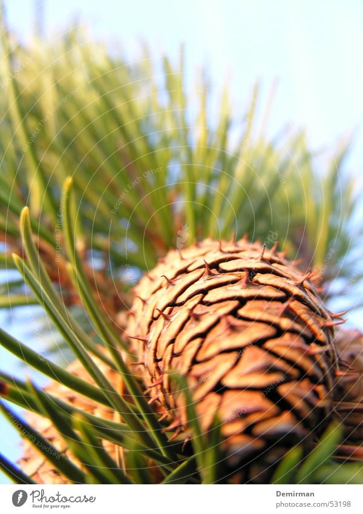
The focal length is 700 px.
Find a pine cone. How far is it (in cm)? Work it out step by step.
Pixel: (238, 348)
Edge pixels: (176, 252), (307, 446)
Apparent size = √((307 - 176)² + (446 - 252)²) = 234 px
Physical size ≈ 6.0 cm
Depth = focal length · physical size / apparent size = 700 · 6.0 / 234 = 17.9 cm
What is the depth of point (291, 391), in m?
0.17
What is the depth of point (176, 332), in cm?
18.5
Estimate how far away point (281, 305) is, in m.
0.18
